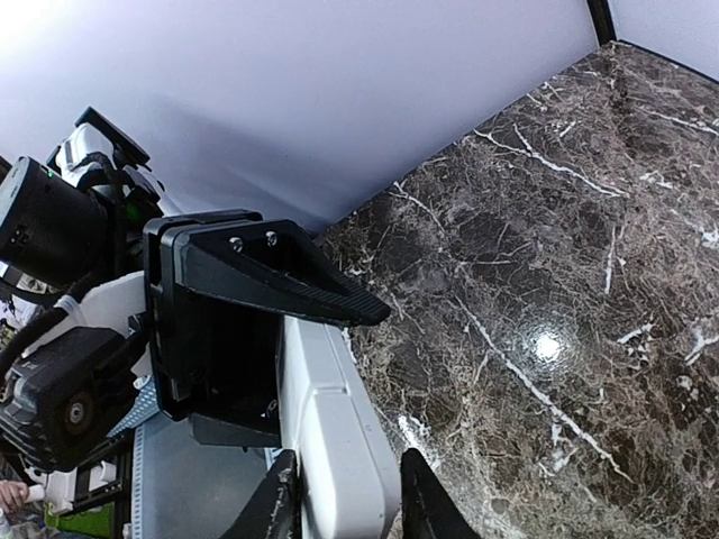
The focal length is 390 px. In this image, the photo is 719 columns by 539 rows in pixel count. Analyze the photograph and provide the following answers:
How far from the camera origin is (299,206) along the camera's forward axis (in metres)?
0.656

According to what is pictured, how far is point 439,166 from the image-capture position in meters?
0.583

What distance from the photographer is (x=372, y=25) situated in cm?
48.9

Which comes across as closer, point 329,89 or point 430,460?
point 430,460

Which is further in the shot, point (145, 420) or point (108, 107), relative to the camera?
point (145, 420)

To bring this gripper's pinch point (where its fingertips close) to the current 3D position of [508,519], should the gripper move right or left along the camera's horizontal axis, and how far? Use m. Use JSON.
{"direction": "right", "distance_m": 0.141}

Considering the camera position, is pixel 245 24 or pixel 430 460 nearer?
pixel 430 460

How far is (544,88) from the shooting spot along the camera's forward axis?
545 millimetres

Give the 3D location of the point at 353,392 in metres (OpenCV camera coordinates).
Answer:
(0.001, 0.031, 0.094)

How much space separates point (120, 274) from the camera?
184 mm

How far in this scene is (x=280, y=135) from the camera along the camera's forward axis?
1.859 feet

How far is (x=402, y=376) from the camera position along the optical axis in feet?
1.383

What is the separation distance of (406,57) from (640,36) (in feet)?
1.485

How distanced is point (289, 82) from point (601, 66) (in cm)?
52.1

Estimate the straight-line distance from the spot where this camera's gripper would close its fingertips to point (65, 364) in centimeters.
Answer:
9.3

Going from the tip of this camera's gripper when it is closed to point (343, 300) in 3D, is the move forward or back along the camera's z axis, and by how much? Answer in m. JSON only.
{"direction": "forward", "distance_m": 0.042}

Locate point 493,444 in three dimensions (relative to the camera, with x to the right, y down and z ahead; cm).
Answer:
(13.7, 16.4, 32.1)

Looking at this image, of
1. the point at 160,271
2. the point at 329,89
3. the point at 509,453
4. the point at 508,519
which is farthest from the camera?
the point at 329,89

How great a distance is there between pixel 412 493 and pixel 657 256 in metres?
0.394

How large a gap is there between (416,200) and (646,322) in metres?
0.371

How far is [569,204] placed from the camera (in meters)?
0.411

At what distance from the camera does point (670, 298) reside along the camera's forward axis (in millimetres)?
284

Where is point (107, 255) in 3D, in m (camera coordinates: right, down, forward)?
(-0.136, -0.008, 0.187)

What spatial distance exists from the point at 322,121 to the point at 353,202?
0.532 feet

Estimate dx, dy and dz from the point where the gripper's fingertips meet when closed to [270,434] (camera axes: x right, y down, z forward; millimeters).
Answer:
(-34, 18, 60)

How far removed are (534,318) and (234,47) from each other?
51.7 centimetres

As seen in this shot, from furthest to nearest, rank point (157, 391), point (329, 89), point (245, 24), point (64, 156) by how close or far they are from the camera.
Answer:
1. point (329, 89)
2. point (245, 24)
3. point (64, 156)
4. point (157, 391)
